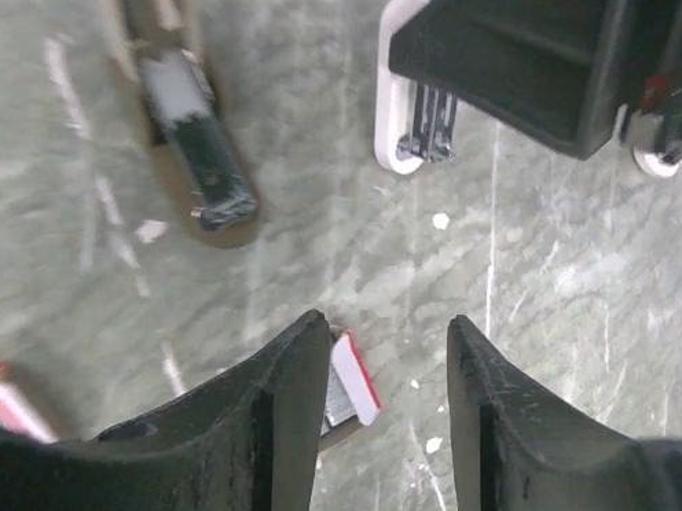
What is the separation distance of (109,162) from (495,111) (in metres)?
0.122

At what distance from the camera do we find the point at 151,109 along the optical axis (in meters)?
0.182

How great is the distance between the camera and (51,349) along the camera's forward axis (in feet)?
0.633

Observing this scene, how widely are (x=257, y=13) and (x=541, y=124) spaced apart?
0.374ft

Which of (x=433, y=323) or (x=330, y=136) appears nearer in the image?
(x=330, y=136)

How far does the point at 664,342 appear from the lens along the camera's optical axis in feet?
1.005

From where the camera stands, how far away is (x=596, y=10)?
0.137 m

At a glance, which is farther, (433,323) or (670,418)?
(670,418)

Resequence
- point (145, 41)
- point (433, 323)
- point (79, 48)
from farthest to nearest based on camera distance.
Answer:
point (433, 323)
point (79, 48)
point (145, 41)

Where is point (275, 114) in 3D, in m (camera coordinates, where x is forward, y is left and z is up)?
(0.217, 0.023, 0.051)

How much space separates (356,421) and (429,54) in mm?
133

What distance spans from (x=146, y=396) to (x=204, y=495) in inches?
5.93

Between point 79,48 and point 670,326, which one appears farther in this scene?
point 670,326

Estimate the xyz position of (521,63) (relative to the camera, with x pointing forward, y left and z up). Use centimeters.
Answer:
(15.7, -5.0, 5.2)

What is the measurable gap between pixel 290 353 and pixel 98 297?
4.23 inches

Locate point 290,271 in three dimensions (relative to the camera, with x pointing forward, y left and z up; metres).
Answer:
(0.222, 0.018, -0.006)

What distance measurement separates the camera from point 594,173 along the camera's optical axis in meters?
0.281

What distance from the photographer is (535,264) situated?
26.8 centimetres

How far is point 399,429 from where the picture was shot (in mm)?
242

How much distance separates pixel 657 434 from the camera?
30.7cm

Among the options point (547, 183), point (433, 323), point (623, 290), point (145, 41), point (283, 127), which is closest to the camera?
point (145, 41)

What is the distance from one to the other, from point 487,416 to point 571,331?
0.217 metres

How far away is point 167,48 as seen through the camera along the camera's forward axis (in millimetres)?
176
